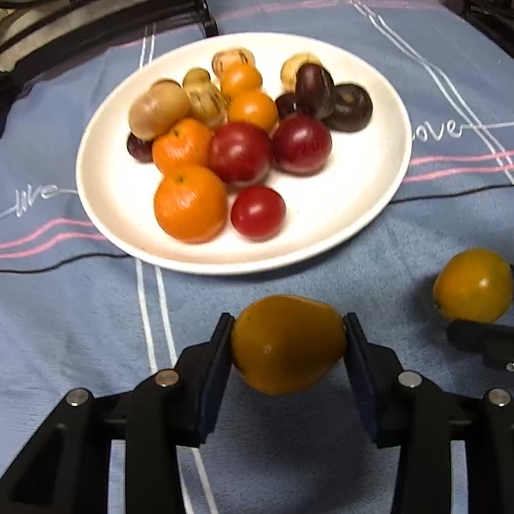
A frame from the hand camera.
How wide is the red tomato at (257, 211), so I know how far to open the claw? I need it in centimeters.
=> 2.9 cm
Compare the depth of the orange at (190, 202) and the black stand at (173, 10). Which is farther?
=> The black stand
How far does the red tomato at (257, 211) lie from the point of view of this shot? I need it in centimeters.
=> 16.9 cm
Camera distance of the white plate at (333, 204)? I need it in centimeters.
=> 20.0 cm
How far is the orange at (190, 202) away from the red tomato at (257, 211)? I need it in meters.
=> 0.037 m
